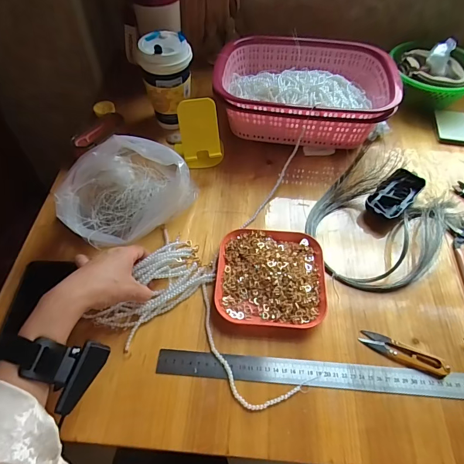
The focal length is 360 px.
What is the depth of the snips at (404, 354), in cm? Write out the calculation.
Opposite edges: (361, 336), (449, 373)
Real size ≈ 11.5 cm
Size in the image = √((449 - 361)² + (373 - 336)²) = 95 px
Distance from the camera = focal length × real size / size in the image = 360 × 11.5 / 95 = 43.6 cm
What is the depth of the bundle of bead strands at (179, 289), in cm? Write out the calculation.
Opposite edges: (102, 325), (197, 246)
Real size ≈ 16.1 cm
Size in the image = √((197 - 102)² + (325 - 246)²) = 124 px
Distance from the camera = focal length × real size / size in the image = 360 × 16.1 / 124 = 46.7 cm
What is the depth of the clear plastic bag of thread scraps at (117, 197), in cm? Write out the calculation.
Opposite edges: (65, 226), (179, 154)
Real size ≈ 18.7 cm
Size in the image = √((179 - 65)² + (226 - 154)²) = 135 px
Distance from the camera = focal length × real size / size in the image = 360 × 18.7 / 135 = 49.9 cm
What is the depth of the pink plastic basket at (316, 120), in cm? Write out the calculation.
Opposite edges: (212, 81), (402, 98)
Real size ≈ 35.1 cm
Size in the image = √((402 - 212)² + (98 - 81)²) = 191 px
Distance from the camera = focal length × real size / size in the image = 360 × 35.1 / 191 = 66.2 cm
